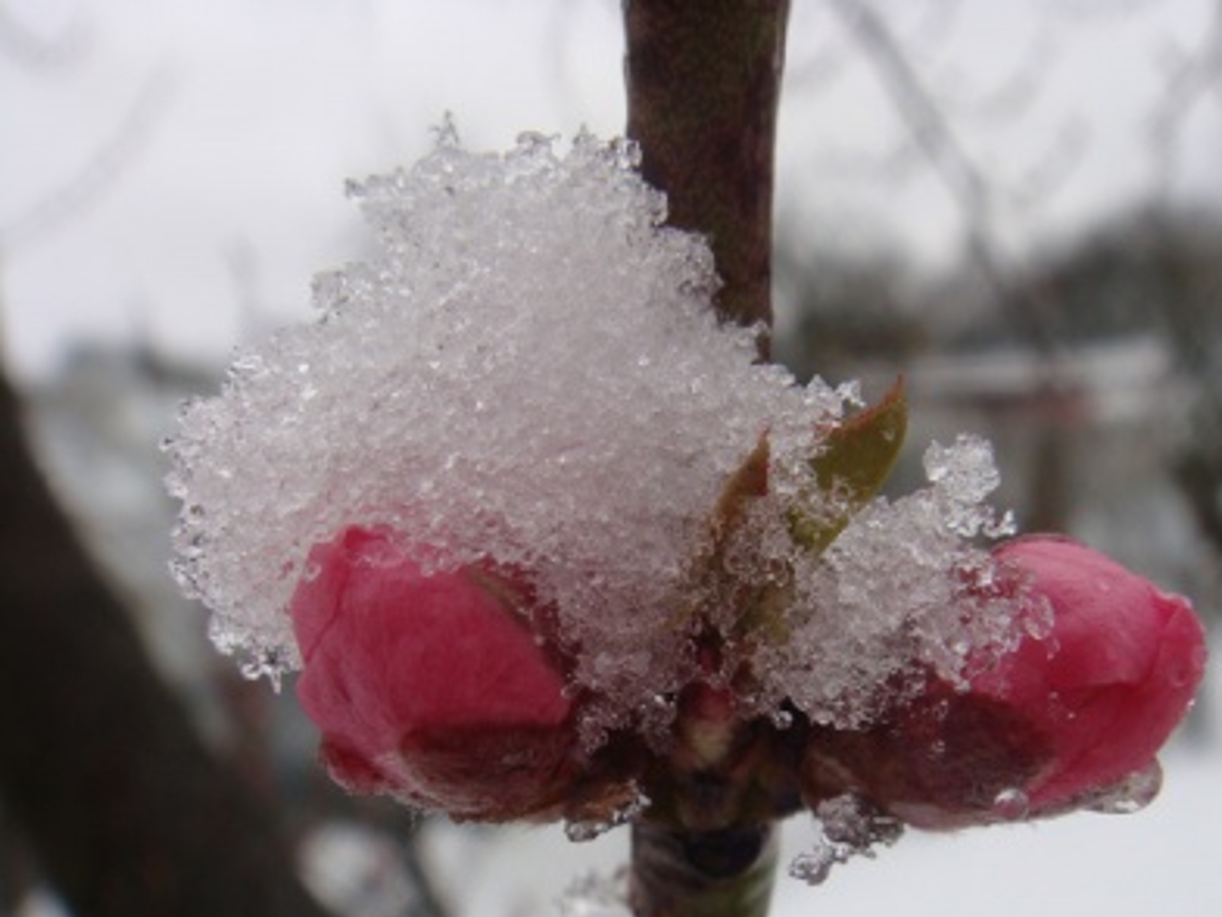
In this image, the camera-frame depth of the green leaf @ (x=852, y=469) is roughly 7.2 cm.
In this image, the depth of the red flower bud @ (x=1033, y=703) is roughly 7.2 cm.
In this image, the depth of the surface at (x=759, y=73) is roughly 7.1 cm.
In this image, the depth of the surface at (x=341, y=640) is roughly 6.8 cm.
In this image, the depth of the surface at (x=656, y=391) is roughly 7.5 cm.
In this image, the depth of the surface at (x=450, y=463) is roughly 7.3 cm.
